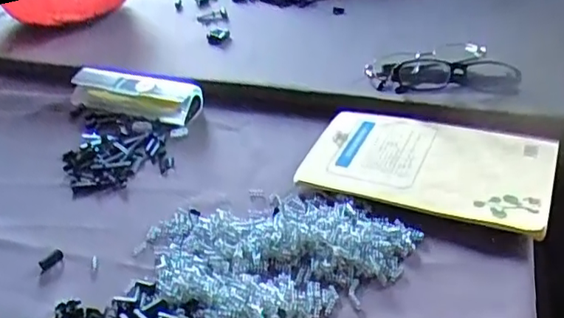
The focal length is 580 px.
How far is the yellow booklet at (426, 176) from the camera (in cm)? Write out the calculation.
Opposite edges: (317, 139), (552, 195)
Physical span ≈ 21.5 cm
Span in pixels = sqrt((552 - 317)^2 + (195 - 139)^2) = 242 px
Distance from the camera = focal length * physical span / span in pixels = 580 * 21.5 / 242 = 51.5 cm
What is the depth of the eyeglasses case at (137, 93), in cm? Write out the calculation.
Opposite edges: (70, 82), (203, 106)
Physical span ≈ 15.0 cm
Span in pixels = sqrt((203 - 70)^2 + (106 - 82)^2) = 135 px
Distance from the camera = focal length * physical span / span in pixels = 580 * 15.0 / 135 = 64.4 cm
